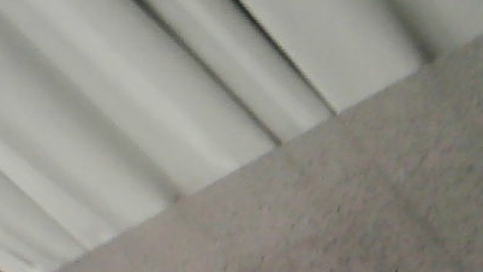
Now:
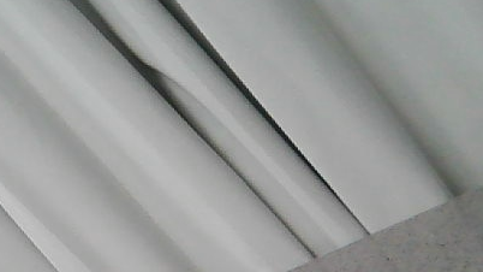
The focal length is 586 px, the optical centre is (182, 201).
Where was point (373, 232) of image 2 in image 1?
[339, 111]
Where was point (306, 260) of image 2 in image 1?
[270, 147]
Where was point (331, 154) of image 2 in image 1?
[288, 26]
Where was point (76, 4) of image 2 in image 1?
out of view
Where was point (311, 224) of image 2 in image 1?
[272, 109]
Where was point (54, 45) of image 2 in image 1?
out of view
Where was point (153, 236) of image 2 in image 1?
[105, 136]
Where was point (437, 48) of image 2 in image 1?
out of view
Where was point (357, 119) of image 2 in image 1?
out of view
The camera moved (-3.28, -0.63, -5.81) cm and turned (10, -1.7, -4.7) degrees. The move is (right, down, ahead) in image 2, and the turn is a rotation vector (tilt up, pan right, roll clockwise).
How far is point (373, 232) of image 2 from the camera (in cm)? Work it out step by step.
Match in image 1: (339, 111)
Lens distortion: small
With the camera's turn undone = (339, 111) rotated by (-10, 1.7, 4.7) degrees = (359, 227)
Disparity in x = 359 − 373 = -14 px
Pixels from centre = 359 − 182 = 177 px
Depth = (focal length × move right − pixels from centre × move ahead) ÷ disparity = (586 × (-3.28) − 177 × (-5.81)) ÷ (-14) = (-1922.08 − (-1028.37)) ÷ (-14) = -893.71 ÷ (-14) = 63.8 cm
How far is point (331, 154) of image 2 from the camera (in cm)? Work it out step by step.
Match in image 1: (288, 26)
Lens distortion: small
With the camera's turn undone = (288, 26) rotated by (-10, 1.7, 4.7) degrees = (312, 142)
Disparity in x = 312 − 331 = -19 px
Pixels from centre = 312 − 182 = 130 px
Depth = (focal length × move right − pixels from centre × move ahead) ÷ disparity = (586 × (-3.28) − 130 × (-5.81)) ÷ (-19) = (-1922.08 − (-755.3)) ÷ (-19) = -1166.78 ÷ (-19) = 61.4 cm
